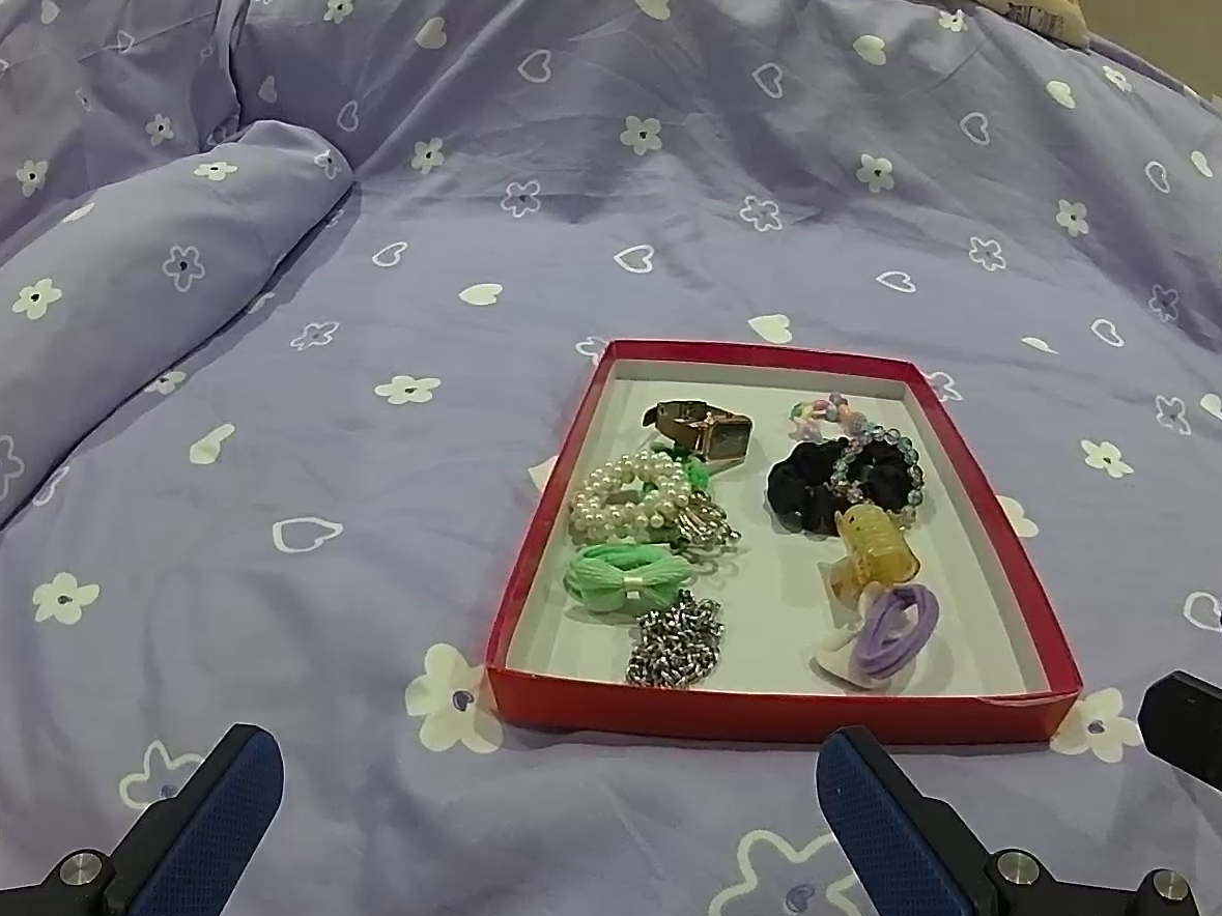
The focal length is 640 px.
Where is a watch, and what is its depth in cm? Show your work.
Position in the image: (720, 435)
Edges: (649, 411), (748, 446)
Size in pixels = √((748 − 649)² + (446 − 411)²) = 105 px
Real size ≈ 5.7 cm
Depth = focal length × real size / size in pixels = 640 × 5.7 / 105 = 34.7 cm
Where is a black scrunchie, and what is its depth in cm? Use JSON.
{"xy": [800, 496], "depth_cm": 28.2}
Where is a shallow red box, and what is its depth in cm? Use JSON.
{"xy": [996, 674], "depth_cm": 20.3}
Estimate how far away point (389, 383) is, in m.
0.42
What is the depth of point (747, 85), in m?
0.48
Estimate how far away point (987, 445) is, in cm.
33.3
